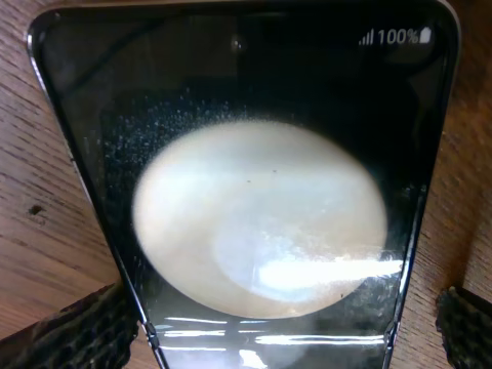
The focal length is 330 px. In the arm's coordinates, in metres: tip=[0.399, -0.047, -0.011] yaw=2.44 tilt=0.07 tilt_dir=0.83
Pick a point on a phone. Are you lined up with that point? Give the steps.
Phone: pixel (334, 68)
Where the gripper would land: (292, 302)
Offset right in the image ≈ 0.007 m
Offset up in the image ≈ 0.065 m
Image right, in the arm's axes = (cos(yaw), sin(yaw)) = (cos(2.44), sin(2.44)) = (-0.764, 0.645)
Image up, in the arm's axes = (-sin(yaw), cos(yaw)) = (-0.645, -0.764)
Move = offset right × image right + offset up × image up = 0.007 × (-0.764, 0.645) + 0.065 × (-0.645, -0.764) = (-0.047, -0.045) m
New position = tip + move = (0.399, -0.047) + (-0.047, -0.045) = (0.352, -0.092) m
Length of the move = √((-0.047)² + (-0.045)²) = 0.065 m
Lined up (within 0.02 m)? 0.065 ≥ 0.02, so no
